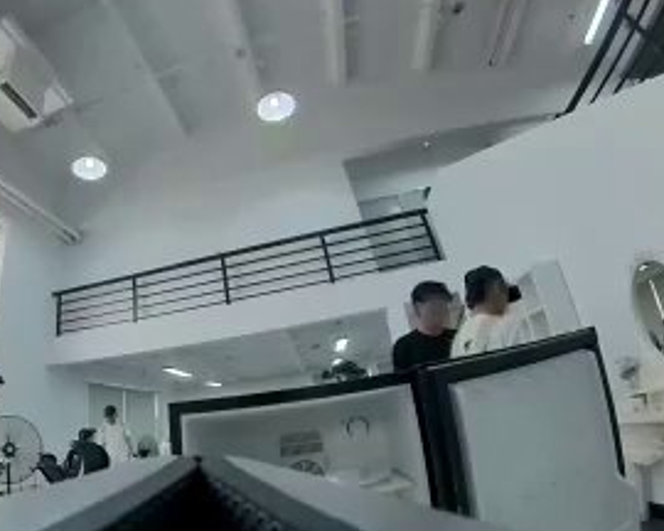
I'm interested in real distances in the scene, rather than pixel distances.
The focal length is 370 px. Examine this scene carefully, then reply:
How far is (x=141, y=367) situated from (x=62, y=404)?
1370 mm

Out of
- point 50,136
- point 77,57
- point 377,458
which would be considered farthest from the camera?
point 50,136

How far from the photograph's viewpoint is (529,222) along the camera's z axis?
122.26 inches

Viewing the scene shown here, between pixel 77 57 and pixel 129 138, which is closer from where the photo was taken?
pixel 77 57

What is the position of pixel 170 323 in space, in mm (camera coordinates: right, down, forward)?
(-2164, 805, 4701)

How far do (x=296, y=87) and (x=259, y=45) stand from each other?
96.5cm

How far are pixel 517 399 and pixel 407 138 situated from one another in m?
5.503

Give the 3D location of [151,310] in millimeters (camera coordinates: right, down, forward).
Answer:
(-2494, 649, 4742)

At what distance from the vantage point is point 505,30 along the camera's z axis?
5.216 meters

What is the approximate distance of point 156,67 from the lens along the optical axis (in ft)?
13.847

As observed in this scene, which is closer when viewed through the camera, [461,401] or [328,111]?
[461,401]

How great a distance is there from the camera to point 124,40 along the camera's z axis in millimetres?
3636

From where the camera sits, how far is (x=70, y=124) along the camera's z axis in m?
4.221

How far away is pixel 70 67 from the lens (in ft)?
11.789

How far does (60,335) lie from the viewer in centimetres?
448.5

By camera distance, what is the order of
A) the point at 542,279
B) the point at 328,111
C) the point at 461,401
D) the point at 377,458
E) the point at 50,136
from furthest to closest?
the point at 328,111
the point at 50,136
the point at 542,279
the point at 377,458
the point at 461,401

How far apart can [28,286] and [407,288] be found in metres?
5.307

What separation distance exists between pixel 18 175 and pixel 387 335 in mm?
5898

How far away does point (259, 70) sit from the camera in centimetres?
498.2

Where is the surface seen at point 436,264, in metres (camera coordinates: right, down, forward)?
(1.379, -0.019, 5.103)

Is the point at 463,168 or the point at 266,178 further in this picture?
the point at 266,178

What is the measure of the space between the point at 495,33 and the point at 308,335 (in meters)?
5.404

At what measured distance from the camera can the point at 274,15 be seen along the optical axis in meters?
4.330
